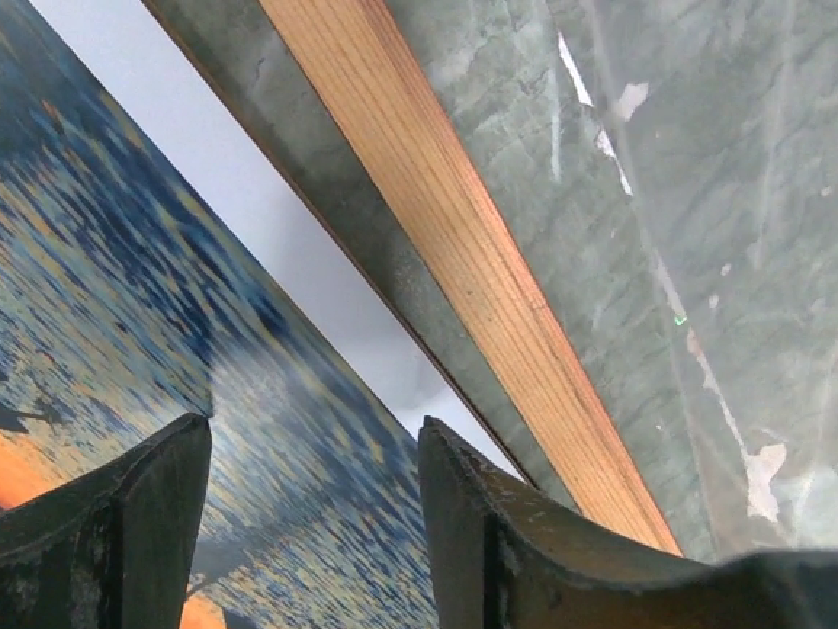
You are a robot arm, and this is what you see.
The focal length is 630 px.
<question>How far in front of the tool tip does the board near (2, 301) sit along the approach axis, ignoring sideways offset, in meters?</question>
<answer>0.015 meters</answer>
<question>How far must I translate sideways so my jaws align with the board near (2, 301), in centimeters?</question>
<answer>left by 6.8 centimeters</answer>
